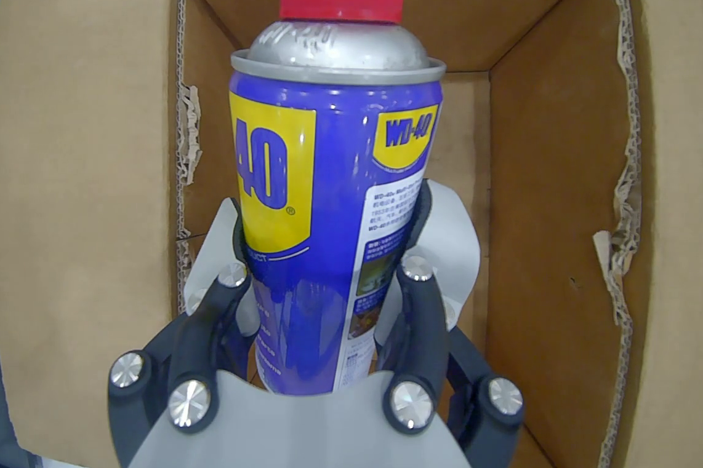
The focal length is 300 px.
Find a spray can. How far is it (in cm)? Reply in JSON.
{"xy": [325, 158], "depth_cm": 7.0}
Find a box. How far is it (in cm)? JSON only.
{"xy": [553, 208], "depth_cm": 18.1}
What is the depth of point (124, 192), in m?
0.156
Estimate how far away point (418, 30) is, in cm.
20.6
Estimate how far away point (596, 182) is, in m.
0.145
